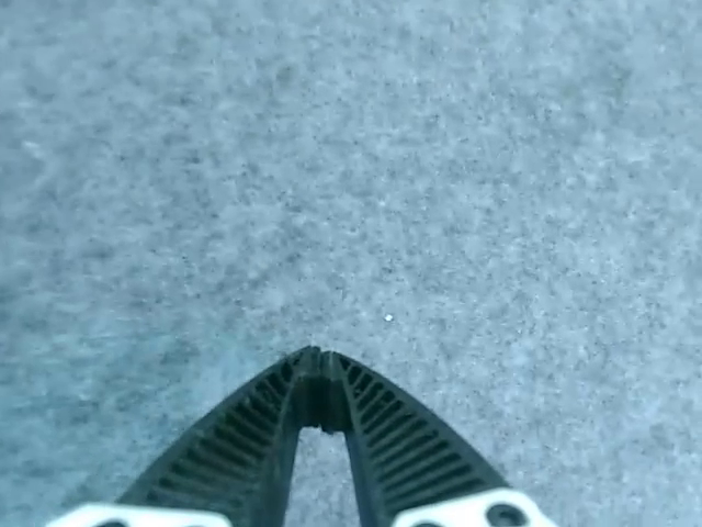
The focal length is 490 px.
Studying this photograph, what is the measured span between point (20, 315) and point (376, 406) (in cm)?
9.6

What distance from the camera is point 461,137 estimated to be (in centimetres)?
16.5

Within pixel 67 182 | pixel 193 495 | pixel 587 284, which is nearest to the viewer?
pixel 193 495

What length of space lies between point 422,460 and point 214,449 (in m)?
0.038

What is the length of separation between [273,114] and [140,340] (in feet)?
0.247

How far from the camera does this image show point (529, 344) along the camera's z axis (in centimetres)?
16.1

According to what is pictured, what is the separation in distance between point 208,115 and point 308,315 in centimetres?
6.5

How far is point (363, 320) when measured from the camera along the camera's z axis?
0.149 meters

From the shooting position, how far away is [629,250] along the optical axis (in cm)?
17.5

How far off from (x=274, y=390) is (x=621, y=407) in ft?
0.395

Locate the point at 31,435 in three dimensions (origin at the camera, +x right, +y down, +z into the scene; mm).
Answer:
(-84, 43, 126)

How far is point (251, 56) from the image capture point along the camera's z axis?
15.0cm

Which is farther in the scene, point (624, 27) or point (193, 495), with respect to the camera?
point (624, 27)

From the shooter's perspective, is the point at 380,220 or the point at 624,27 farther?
the point at 624,27

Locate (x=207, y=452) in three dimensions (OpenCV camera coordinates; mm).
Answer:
(-28, 34, 89)

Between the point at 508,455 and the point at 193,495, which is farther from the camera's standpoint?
the point at 508,455

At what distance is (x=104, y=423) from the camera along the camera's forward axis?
130 mm

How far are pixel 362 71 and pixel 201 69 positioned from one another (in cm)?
4.9

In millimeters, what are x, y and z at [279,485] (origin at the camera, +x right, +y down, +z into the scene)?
(-15, 41, 91)

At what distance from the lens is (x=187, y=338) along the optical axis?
137 millimetres

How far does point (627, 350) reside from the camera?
0.553ft

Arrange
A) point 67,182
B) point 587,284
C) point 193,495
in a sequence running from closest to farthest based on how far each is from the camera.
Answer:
point 193,495, point 67,182, point 587,284

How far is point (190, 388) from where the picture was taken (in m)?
0.136
